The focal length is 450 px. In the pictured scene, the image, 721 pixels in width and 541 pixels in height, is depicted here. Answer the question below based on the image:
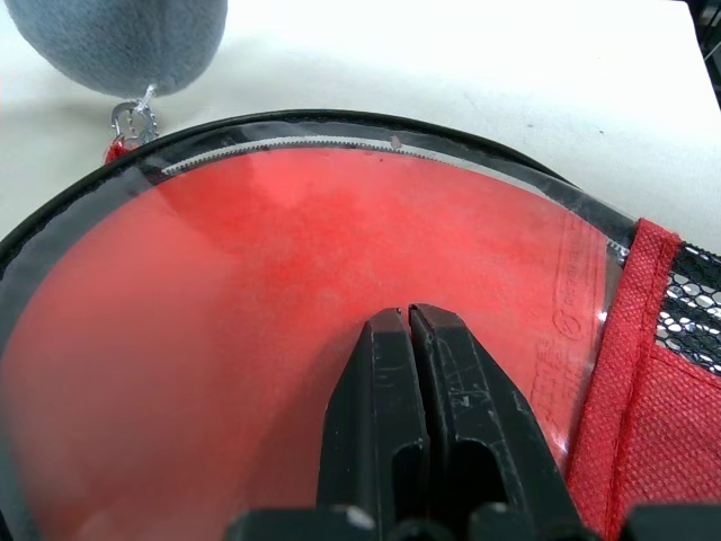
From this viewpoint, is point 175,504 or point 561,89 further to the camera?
point 561,89

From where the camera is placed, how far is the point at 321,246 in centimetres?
12.7

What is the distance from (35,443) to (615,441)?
120 millimetres

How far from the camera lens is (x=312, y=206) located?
13.6 centimetres

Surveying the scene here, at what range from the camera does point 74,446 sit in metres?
0.089

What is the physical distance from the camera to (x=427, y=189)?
146 mm

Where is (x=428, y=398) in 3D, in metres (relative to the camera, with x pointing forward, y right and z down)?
(0.070, 0.011, 0.020)

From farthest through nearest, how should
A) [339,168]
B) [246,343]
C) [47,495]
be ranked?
[339,168] > [246,343] > [47,495]

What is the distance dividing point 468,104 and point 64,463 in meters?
0.227

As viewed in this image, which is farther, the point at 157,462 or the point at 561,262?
the point at 561,262

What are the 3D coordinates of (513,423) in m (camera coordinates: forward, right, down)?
(0.062, 0.021, 0.021)

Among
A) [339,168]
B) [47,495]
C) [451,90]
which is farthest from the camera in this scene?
[451,90]

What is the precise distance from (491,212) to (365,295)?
0.178 feet

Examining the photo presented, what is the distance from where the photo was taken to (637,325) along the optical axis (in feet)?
0.386

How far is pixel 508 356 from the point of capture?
11.0cm

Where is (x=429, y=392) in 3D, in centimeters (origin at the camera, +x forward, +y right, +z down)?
(7.0, 1.1, 1.9)

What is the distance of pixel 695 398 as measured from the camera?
0.341 feet

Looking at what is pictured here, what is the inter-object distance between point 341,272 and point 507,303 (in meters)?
0.046

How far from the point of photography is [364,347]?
0.263ft

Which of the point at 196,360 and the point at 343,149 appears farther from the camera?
the point at 343,149

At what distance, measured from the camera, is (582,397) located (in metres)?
0.104

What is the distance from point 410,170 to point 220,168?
0.204ft

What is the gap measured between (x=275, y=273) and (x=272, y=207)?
24 millimetres
